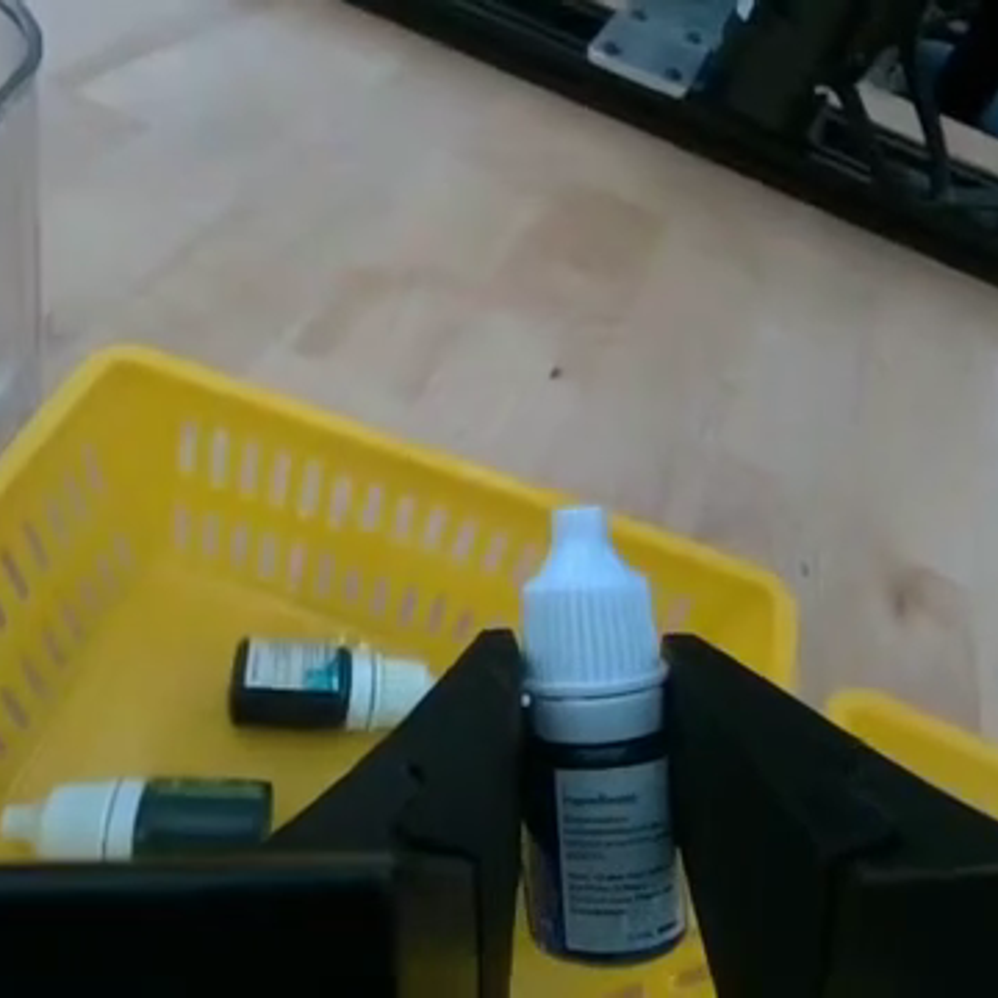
Input: The white cap seen at (591, 641): how wide?
Output: roughly 1.4cm
Input: Report the longest visible dimension of the white cap seen at (591, 641).
Output: roughly 2.1cm
Input: Compare the depth of the white cap seen at (591, 641) and the small bottle seen at (309, 683). Which is farther?
Output: the small bottle
